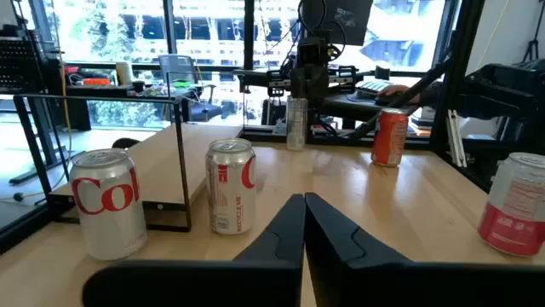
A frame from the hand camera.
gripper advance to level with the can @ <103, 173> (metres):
0.16
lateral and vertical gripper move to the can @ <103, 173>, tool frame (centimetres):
left by 19 / down by 6
